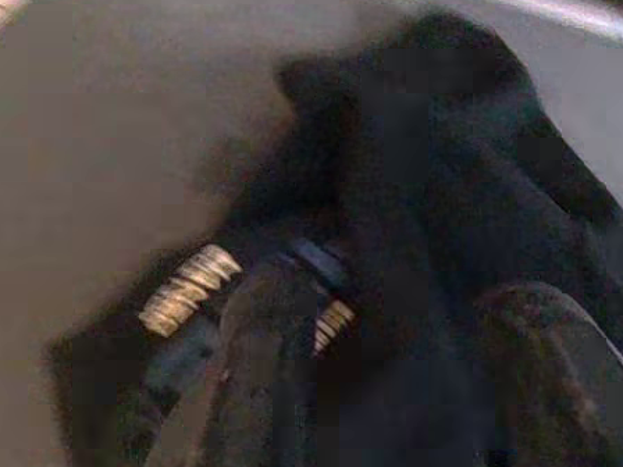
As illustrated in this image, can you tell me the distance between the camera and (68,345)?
237mm

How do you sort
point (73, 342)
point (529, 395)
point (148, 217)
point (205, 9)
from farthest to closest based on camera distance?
point (205, 9) → point (148, 217) → point (73, 342) → point (529, 395)

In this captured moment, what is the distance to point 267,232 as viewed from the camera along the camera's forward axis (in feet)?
0.817

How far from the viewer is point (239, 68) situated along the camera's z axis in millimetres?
353

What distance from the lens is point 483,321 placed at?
9.4cm

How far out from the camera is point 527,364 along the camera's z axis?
0.076m

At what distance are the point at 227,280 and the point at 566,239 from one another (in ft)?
0.535

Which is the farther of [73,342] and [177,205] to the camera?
[177,205]

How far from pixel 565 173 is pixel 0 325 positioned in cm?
30.6

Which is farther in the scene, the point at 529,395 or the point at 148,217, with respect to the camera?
the point at 148,217

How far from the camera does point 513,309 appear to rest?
0.086m

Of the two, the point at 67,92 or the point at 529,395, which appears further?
the point at 67,92

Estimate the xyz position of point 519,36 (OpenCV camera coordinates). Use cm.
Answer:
(14.4, -13.6, 38.3)

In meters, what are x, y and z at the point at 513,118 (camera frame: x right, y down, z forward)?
(0.120, -0.068, 0.330)

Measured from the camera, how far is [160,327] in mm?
234

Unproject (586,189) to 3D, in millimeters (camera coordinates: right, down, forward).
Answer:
(154, -25, 308)

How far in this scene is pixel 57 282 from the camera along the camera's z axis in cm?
28.3

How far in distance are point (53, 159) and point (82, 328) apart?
0.409ft

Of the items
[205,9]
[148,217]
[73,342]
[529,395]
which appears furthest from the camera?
[205,9]

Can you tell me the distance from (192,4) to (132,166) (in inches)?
5.46

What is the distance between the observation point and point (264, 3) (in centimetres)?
38.8

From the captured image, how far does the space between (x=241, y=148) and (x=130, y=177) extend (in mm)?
62

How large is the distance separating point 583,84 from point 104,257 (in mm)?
313
